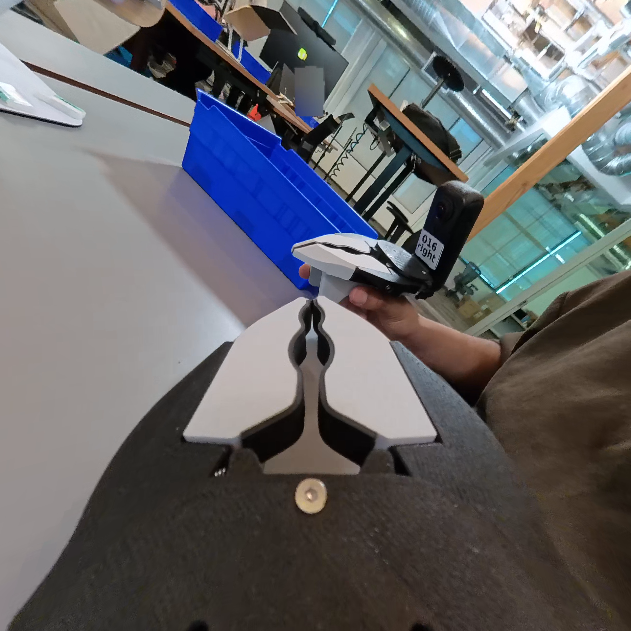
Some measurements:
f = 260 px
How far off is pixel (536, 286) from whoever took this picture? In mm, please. Somewhere near 3397 mm.
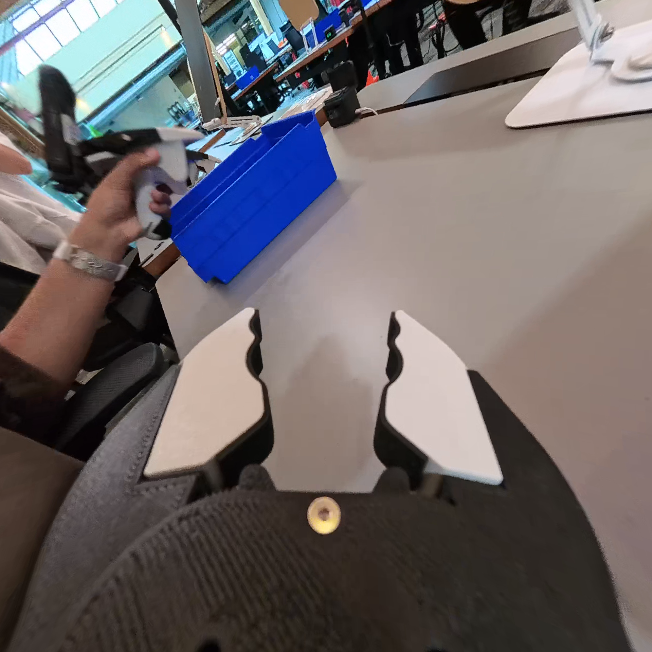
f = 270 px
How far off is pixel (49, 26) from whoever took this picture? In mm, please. Somewhere near 4097 mm.
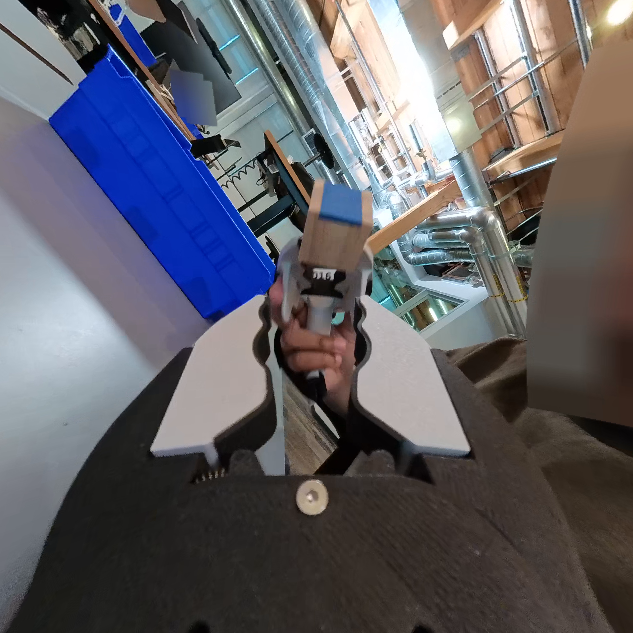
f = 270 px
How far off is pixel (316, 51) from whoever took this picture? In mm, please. Somewhere near 3892 mm.
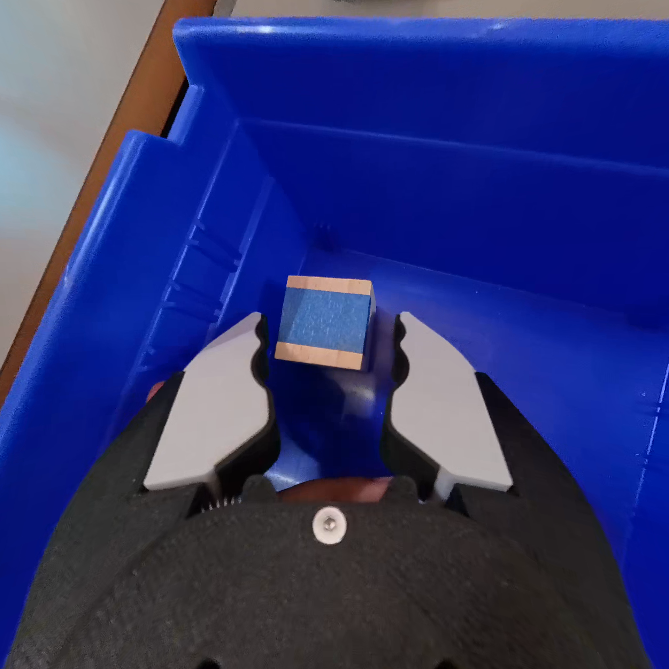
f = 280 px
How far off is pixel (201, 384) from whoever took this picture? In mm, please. Somewhere near 85 mm.
